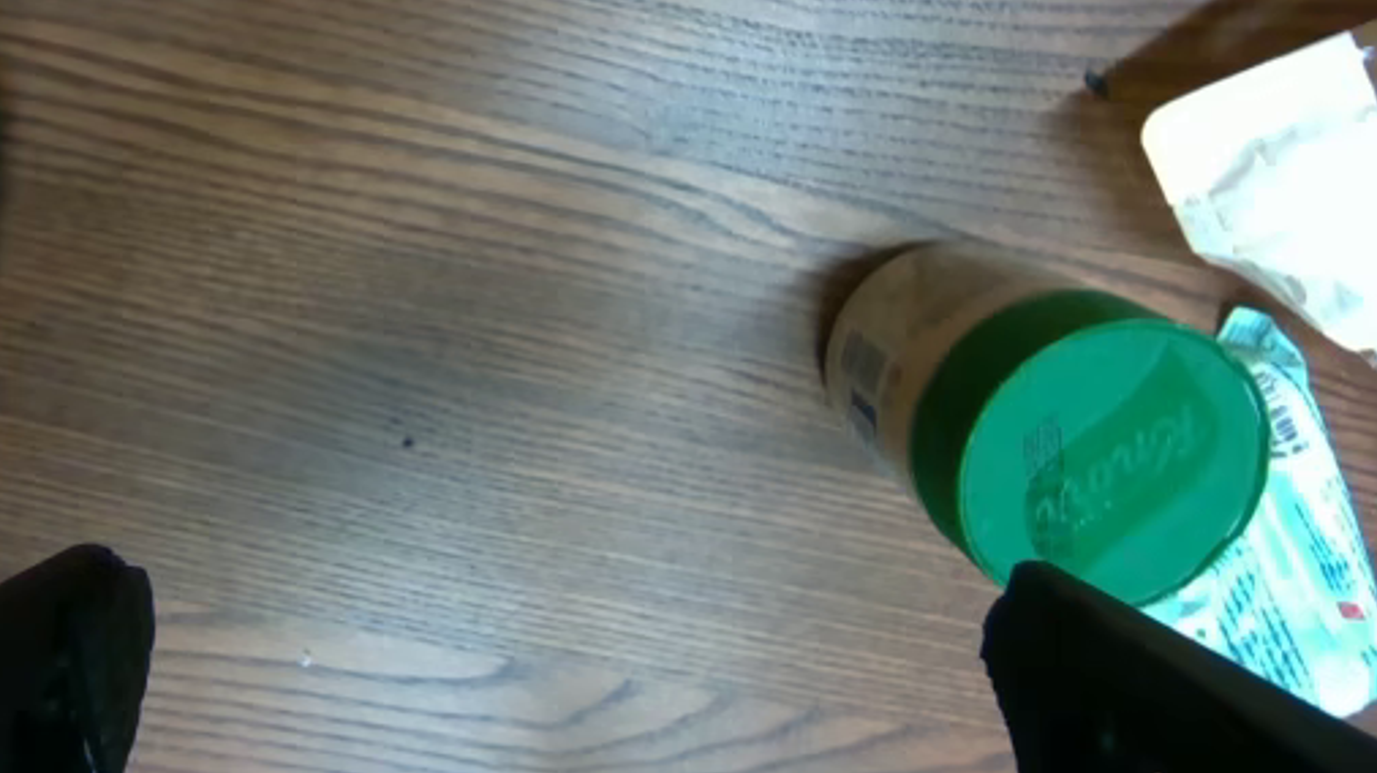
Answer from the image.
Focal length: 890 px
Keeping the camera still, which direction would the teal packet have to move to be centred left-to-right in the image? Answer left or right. left
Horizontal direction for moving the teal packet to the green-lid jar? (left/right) left
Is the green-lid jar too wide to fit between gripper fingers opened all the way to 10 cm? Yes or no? No
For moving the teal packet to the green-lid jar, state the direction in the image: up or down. up
